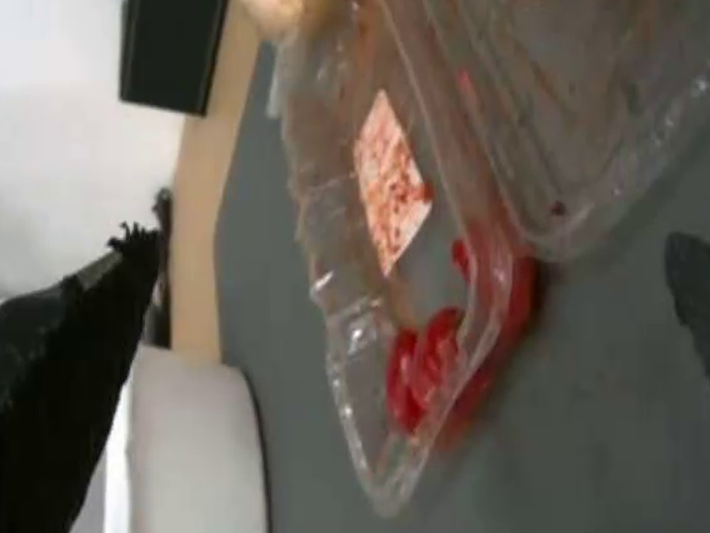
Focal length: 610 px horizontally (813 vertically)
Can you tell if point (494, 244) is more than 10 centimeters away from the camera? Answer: yes
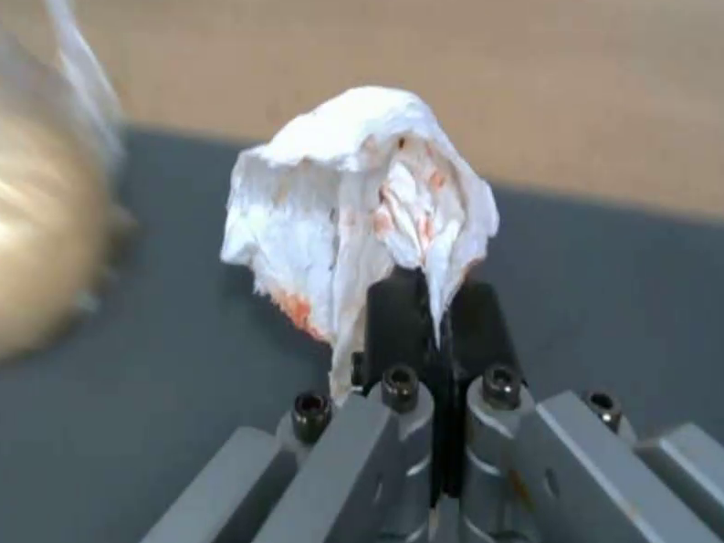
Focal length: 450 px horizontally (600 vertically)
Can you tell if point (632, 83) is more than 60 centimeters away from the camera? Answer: no
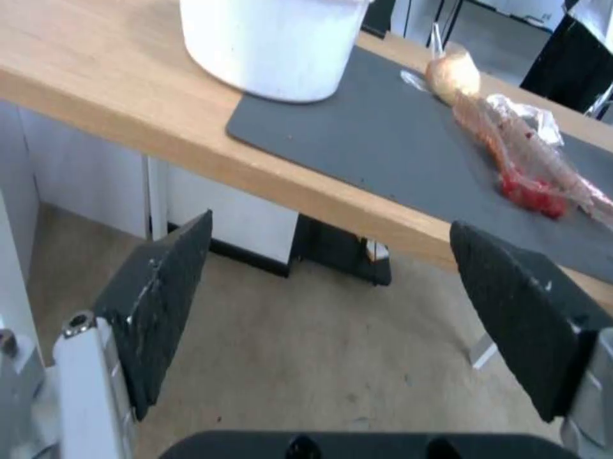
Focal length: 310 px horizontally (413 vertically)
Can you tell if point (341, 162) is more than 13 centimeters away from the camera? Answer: yes
